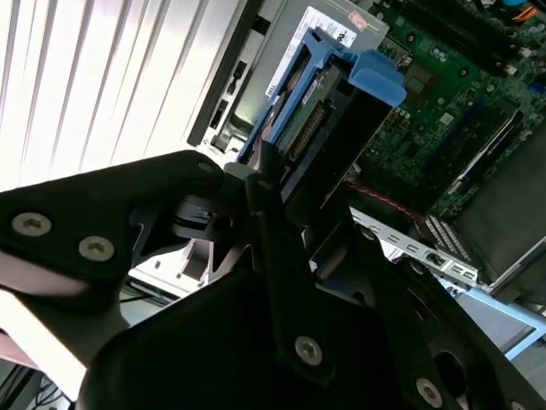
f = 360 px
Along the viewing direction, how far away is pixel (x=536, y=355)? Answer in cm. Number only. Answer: 179.3
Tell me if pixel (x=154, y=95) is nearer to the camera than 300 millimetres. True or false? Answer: false
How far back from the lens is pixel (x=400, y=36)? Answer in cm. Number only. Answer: 39.0
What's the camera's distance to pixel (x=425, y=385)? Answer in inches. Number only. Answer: 2.7
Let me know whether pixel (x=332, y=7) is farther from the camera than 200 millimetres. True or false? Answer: true
